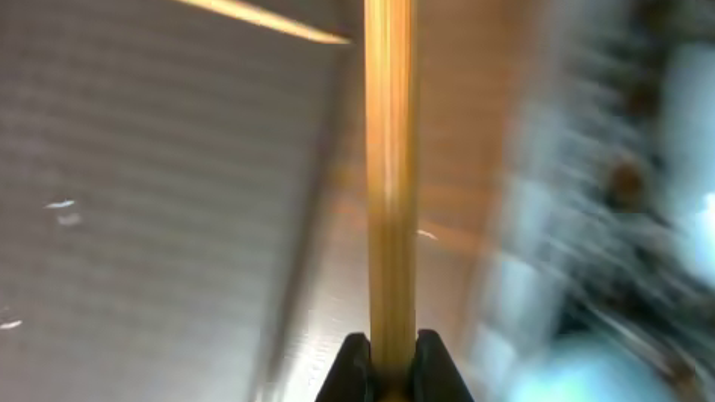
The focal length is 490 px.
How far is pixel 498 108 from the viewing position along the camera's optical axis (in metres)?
0.312

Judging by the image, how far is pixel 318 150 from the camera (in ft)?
1.072

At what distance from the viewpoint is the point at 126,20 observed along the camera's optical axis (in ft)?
1.126

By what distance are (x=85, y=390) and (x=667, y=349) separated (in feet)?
1.242

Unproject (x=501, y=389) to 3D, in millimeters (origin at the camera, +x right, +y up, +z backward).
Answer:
(82, -106, -273)

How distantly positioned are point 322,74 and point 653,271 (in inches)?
9.53

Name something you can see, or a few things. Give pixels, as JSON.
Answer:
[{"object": "wooden chopstick", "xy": [392, 120]}]

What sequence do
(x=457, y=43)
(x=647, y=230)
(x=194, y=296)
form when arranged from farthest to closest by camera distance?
(x=194, y=296)
(x=457, y=43)
(x=647, y=230)

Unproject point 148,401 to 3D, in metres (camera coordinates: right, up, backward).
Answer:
(-0.139, -0.134, -0.343)

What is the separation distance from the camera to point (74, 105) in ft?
1.143

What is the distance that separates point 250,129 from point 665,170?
0.264m

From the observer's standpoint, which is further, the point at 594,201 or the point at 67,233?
the point at 67,233

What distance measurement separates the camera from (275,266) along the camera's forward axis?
1.085 ft

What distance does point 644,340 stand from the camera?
11.16 inches

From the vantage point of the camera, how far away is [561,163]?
29.5 centimetres

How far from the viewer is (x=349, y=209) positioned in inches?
12.79

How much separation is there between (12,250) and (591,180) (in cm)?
38.6

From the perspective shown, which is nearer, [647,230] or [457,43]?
[647,230]
